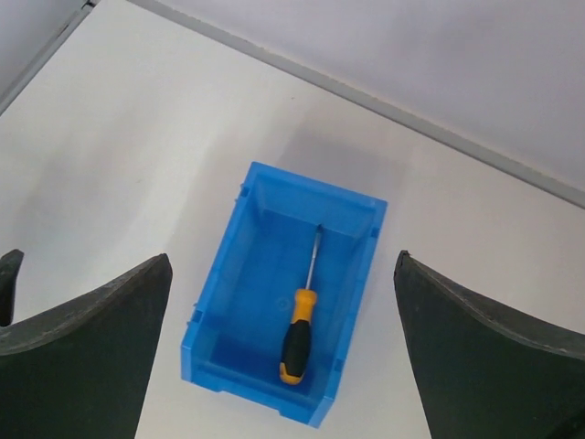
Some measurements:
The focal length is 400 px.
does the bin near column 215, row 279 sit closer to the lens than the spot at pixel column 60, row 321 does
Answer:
no
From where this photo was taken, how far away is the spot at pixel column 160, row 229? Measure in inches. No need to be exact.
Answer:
20
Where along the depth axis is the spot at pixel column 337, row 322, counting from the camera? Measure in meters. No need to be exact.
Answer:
0.43
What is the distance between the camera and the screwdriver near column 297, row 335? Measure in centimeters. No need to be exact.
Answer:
44
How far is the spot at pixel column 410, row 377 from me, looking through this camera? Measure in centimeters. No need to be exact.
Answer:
47
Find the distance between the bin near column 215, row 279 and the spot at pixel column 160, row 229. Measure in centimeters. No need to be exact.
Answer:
17
